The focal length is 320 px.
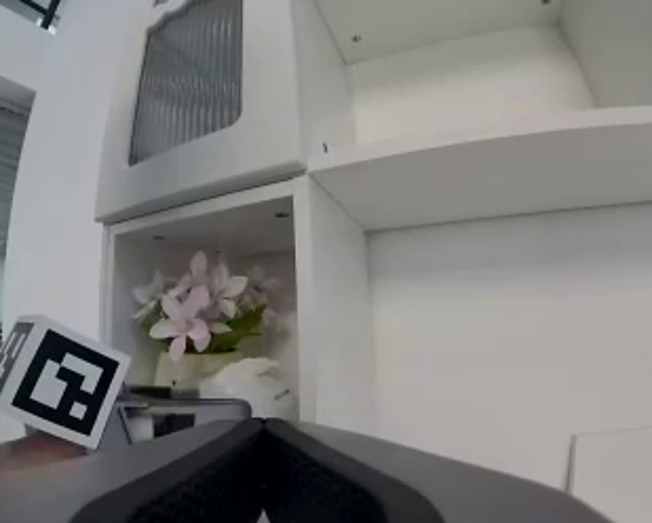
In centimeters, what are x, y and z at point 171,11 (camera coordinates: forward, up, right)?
(35.4, 36.6, -20.8)

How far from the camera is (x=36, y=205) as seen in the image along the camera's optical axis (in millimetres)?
940

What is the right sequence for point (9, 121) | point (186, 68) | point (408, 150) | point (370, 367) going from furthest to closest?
point (9, 121)
point (370, 367)
point (186, 68)
point (408, 150)

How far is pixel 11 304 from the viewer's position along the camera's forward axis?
969mm

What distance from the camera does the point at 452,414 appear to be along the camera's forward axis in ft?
1.367

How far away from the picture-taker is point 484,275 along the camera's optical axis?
42.8 cm

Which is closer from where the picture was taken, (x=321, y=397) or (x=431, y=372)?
(x=321, y=397)

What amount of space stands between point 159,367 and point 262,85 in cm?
35.3

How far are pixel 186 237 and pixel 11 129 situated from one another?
8.326ft

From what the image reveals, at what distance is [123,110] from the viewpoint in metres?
0.360

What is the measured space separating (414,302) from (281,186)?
27.1cm

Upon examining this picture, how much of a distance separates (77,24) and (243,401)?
1.955 meters

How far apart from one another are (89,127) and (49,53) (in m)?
1.143

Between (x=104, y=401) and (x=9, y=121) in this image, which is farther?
(x=9, y=121)

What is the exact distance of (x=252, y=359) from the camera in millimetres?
313

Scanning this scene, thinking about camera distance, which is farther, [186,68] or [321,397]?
[186,68]

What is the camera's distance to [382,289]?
0.468 meters

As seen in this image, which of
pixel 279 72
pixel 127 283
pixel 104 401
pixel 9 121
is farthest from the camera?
pixel 9 121

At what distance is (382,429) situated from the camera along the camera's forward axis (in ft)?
1.448

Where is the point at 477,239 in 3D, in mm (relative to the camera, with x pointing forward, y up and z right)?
(436, 30, 212)

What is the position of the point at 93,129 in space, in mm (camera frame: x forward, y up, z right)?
(805, 429, -726)

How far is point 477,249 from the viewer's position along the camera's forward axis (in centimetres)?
43.4

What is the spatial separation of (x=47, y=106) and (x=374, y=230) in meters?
1.616
